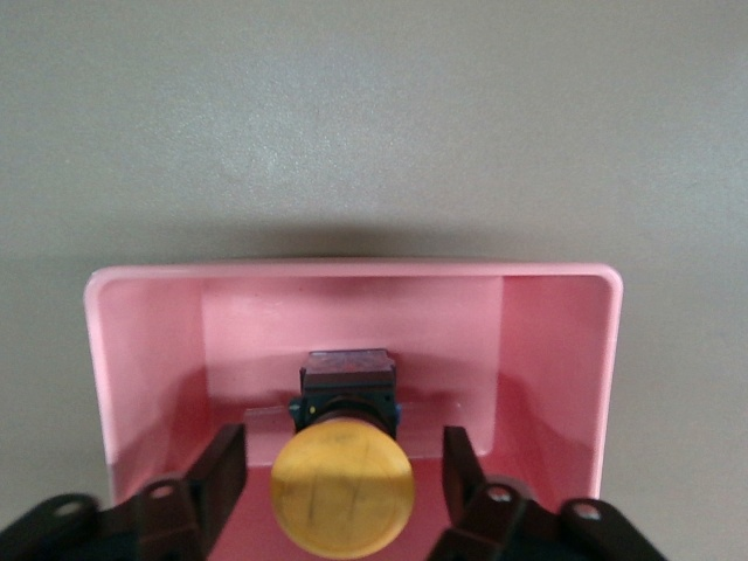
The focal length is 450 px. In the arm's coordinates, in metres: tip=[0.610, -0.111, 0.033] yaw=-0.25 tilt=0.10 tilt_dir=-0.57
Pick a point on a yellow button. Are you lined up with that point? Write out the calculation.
Yellow button: pixel (341, 496)
Going straight down, the gripper lands at: (347, 446)
Gap right in the image ≈ -0.003 m
Gap up in the image ≈ 0.011 m, after correcting for the viewing angle (in raw pixels, the point is below the landing spot)
Image right, in the arm's axes = (cos(yaw), sin(yaw)) = (cos(-0.25), sin(-0.25)) = (0.969, -0.247)
Image up, in the arm's axes = (-sin(yaw), cos(yaw)) = (0.247, 0.969)
Move = gap right × image right + gap up × image up = -0.003 × (0.969, -0.247) + 0.011 × (0.247, 0.969) = (0.000, 0.011) m
Target = tip + move = (0.610, -0.111) + (0.000, 0.011) = (0.610, -0.100) m
Length of the move = √(0.000² + 0.011²) = 0.011 m
Lined up (within 0.02 m)? 0.011 < 0.02, so yes
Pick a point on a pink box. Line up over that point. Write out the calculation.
Pink box: pixel (351, 272)
Going straight down, the gripper lands at: (347, 446)
Gap right in the image ≈ 0.002 m
Gap up in the image ≈ 0.066 m
Image right, in the arm's axes = (cos(yaw), sin(yaw)) = (cos(-0.25), sin(-0.25)) = (0.969, -0.247)
Image up, in the arm's axes = (-sin(yaw), cos(yaw)) = (0.247, 0.969)
Move = gap right × image right + gap up × image up = 0.002 × (0.969, -0.247) + 0.066 × (0.247, 0.969) = (0.018, 0.063) m
Target = tip + move = (0.610, -0.111) + (0.018, 0.063) = (0.628, -0.048) m
Length of the move = √(0.018² + 0.063²) = 0.066 m
Already lined up (within 0.02 m)? 0.066 ≥ 0.02, so no
